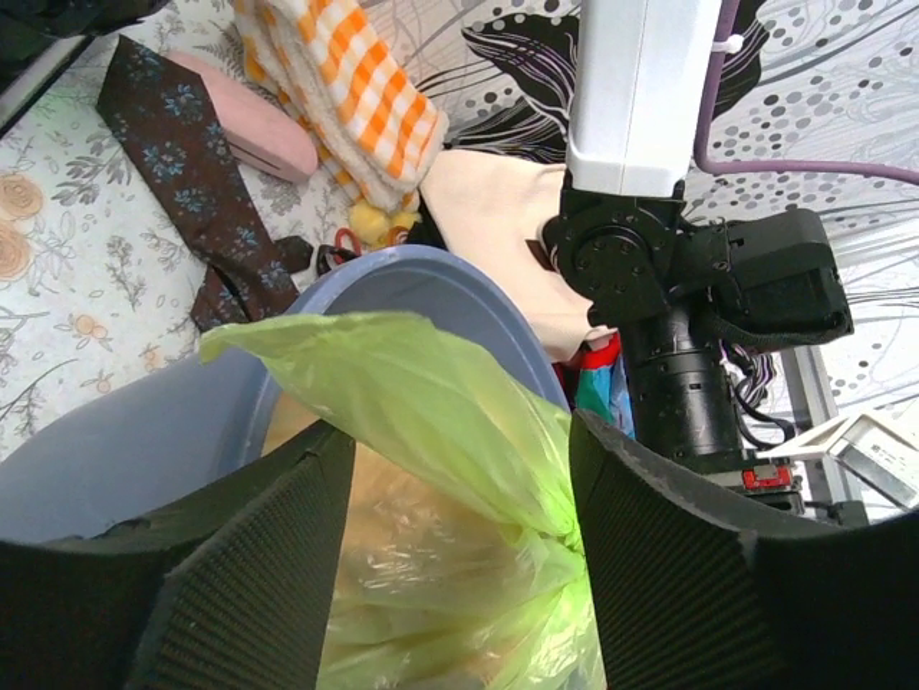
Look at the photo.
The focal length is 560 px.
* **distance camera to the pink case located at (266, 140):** 50.4 cm
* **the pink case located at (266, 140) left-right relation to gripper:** Left
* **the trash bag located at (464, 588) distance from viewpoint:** 17.3 cm
